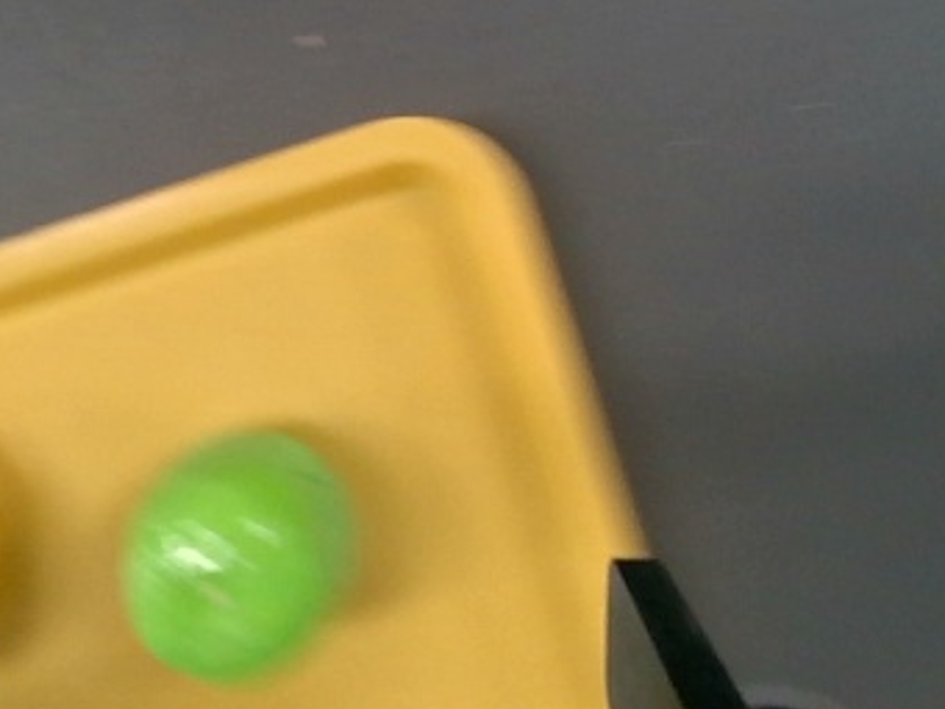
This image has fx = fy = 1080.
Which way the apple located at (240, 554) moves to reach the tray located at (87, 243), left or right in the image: left.
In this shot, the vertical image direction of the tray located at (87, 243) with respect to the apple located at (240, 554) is up.
